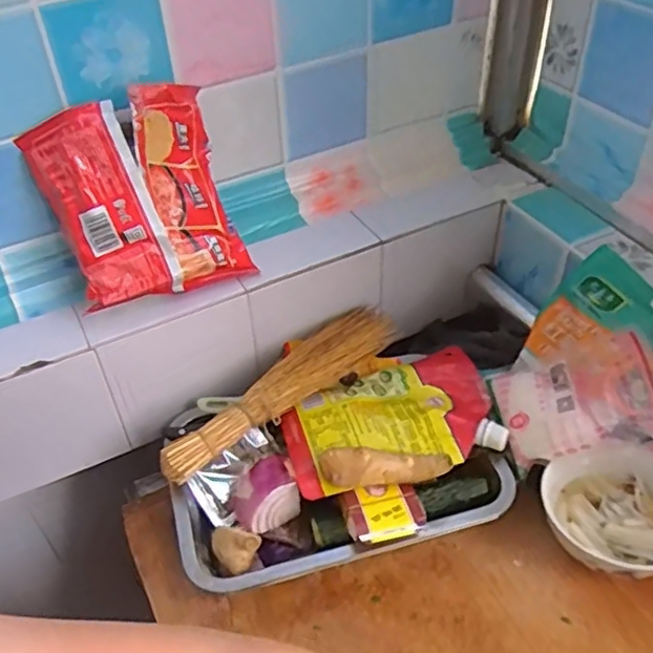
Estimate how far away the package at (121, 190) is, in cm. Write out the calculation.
Edges: (101, 100), (166, 293)
Real span across the view ~ 18.1 cm
Span in pixels = sqrt((166 - 101)**2 + (293 - 100)**2) = 204 px
Focal length ~ 680 px
Depth = focal length * real span / span in pixels = 680 * 18.1 / 204 = 60.3 cm
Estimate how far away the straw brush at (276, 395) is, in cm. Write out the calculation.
Edges: (160, 465), (389, 317)
Real span across the view ~ 26.3 cm
Span in pixels = sqrt((389 - 160)**2 + (465 - 317)**2) = 273 px
Depth = focal length * real span / span in pixels = 680 * 26.3 / 273 = 65.5 cm
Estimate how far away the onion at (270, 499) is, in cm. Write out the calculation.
Edges: (256, 461), (281, 526)
Real span across the view ~ 6.2 cm
Span in pixels = sqrt((281 - 256)**2 + (526 - 461)**2) = 70 px
Depth = focal length * real span / span in pixels = 680 * 6.2 / 70 = 60.2 cm
